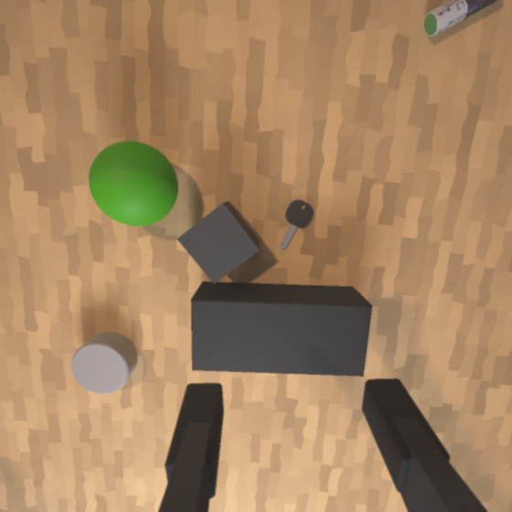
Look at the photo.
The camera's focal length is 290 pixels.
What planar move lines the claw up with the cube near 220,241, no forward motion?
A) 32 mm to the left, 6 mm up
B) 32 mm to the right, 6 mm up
A
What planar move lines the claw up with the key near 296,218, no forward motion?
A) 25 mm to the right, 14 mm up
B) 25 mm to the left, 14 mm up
A
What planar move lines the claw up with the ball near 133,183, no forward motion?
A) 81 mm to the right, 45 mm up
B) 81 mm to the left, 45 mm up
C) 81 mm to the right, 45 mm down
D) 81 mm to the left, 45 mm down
B
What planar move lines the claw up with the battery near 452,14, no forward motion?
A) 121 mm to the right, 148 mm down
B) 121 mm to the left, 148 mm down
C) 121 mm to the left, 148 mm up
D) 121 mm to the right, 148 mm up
D
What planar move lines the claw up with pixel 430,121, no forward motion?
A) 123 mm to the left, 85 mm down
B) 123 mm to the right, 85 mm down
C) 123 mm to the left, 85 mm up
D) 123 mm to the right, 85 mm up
D
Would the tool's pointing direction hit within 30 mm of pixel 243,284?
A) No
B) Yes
A
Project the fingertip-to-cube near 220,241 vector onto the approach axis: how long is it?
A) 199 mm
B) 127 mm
B
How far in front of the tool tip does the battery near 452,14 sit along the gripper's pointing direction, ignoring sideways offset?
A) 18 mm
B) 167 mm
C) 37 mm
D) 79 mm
B
